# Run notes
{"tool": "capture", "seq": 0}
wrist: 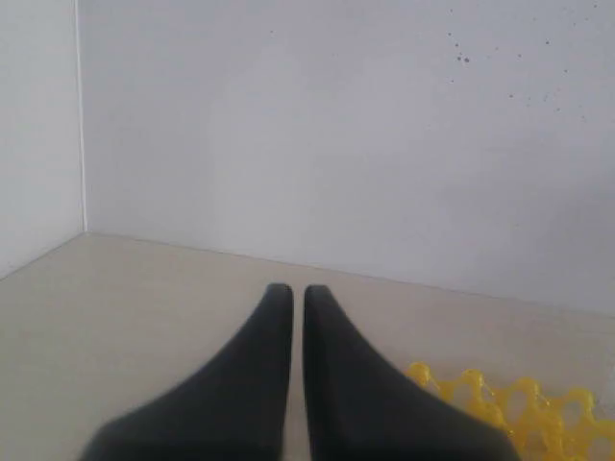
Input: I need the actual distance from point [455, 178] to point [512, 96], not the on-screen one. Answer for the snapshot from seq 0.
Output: The distance is about 12.3 centimeters.
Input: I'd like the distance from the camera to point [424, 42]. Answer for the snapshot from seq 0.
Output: Depth: 59.4 centimeters.
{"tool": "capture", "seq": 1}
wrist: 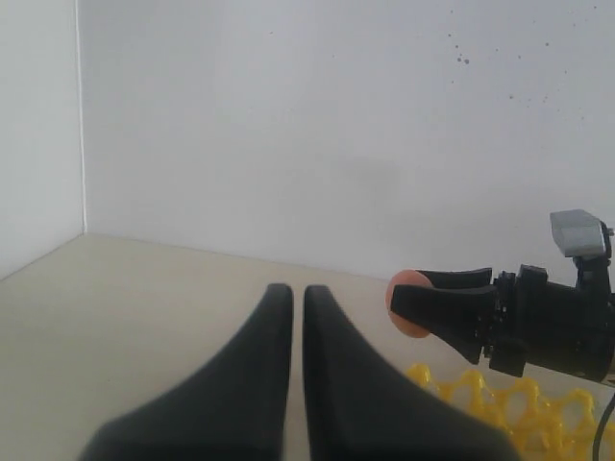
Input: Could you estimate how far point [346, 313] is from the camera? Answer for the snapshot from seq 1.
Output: 59.2 centimeters.
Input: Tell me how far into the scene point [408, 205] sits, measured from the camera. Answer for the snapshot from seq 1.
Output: Point [408, 205] sits about 66.4 centimeters away.
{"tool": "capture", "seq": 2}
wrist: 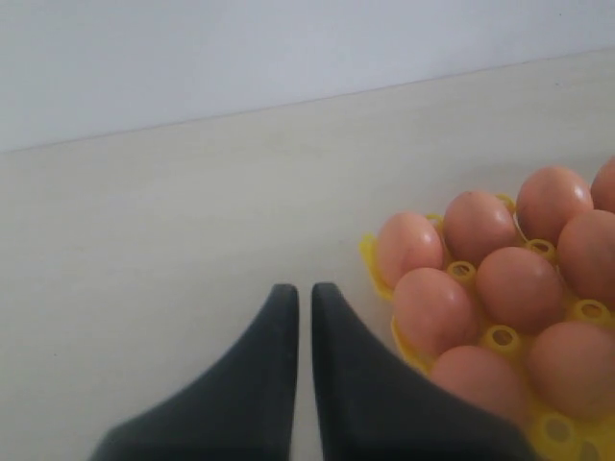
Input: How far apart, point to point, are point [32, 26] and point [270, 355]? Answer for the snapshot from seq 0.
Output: I get 62.1 centimeters.
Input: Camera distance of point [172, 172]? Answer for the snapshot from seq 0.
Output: Roughly 69.1 centimeters from the viewpoint.
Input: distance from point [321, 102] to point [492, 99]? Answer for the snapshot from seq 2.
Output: Straight line: 16.5 centimeters.
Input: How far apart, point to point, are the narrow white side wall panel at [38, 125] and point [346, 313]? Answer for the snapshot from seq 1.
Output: Around 45.3 centimeters.
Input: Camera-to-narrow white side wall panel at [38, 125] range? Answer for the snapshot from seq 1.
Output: It's 60.0 centimeters away.
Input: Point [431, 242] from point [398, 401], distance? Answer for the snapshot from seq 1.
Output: About 63.6 centimeters.
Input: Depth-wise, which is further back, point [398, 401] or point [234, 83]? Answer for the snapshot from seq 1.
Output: I think point [234, 83].
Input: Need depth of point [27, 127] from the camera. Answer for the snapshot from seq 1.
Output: Maybe 58.2 centimeters.
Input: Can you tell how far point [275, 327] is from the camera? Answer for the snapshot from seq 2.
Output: I'd estimate 9.2 centimeters.
